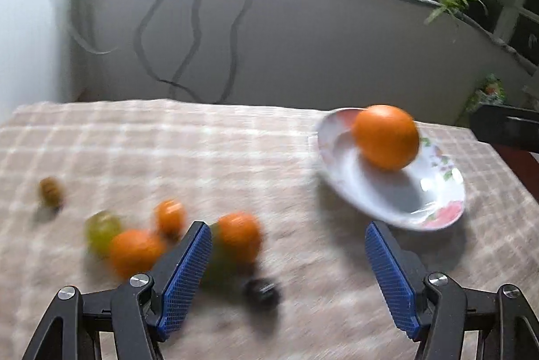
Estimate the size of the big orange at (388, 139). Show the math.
Physical size ~ 7.1 cm
Edge pixels: (370, 106), (404, 167)
Size in pixels = sqrt((404 - 370)**2 + (167 - 106)**2) = 70 px
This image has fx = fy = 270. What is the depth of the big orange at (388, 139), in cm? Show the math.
Depth = focal length * physical size / size in pixels = 270 * 7.1 / 70 = 27.4 cm
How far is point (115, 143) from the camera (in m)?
0.24
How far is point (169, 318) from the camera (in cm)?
6.6
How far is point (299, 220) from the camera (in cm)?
22.4
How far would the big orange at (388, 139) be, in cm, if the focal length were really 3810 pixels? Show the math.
Depth = focal length * physical size / size in pixels = 3810 * 7.1 / 70 = 386.4 cm
